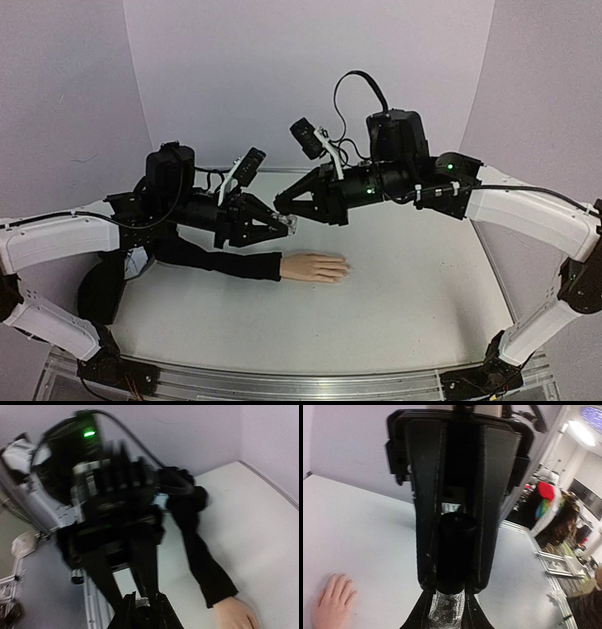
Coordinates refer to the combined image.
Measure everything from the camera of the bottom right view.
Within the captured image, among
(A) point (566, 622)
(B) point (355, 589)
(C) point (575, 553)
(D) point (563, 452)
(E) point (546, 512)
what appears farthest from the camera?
(D) point (563, 452)

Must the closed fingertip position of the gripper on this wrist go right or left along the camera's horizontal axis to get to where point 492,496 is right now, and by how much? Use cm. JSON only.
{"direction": "right", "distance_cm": 1.8}

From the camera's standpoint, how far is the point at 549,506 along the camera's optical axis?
1.210 meters

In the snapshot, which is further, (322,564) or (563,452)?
(563,452)

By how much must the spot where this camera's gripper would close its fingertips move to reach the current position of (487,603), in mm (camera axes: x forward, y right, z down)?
(330, 120, 219)

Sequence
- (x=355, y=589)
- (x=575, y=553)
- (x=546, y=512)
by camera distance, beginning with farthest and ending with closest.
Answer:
(x=546, y=512) → (x=575, y=553) → (x=355, y=589)

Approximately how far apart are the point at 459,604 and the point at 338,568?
0.416m

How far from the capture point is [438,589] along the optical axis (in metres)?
0.066

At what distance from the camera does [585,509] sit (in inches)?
143.95

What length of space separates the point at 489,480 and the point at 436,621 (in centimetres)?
7.1

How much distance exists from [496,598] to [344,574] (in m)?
0.451

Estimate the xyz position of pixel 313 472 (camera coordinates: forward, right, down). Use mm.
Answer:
(602, -702, -217)

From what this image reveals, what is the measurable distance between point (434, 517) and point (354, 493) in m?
0.684

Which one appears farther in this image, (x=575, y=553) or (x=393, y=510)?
(x=575, y=553)

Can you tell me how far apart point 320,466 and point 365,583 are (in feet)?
2.113

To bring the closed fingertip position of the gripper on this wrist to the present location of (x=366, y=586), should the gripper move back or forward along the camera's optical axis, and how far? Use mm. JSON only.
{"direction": "forward", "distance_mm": 248}

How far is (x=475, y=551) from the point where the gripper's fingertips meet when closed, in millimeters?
51

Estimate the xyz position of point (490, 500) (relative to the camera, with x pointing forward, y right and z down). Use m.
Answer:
(0.064, 0.017, -0.006)

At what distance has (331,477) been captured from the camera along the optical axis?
0.633 meters

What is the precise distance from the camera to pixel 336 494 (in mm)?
556

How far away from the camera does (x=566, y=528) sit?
1.230m

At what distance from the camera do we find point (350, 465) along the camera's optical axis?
616 millimetres

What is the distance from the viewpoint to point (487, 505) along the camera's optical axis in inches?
2.48

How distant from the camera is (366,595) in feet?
1.057

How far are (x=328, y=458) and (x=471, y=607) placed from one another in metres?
0.838

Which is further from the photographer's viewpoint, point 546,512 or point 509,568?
point 546,512

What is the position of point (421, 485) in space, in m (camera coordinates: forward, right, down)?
(0.065, -0.011, -0.012)
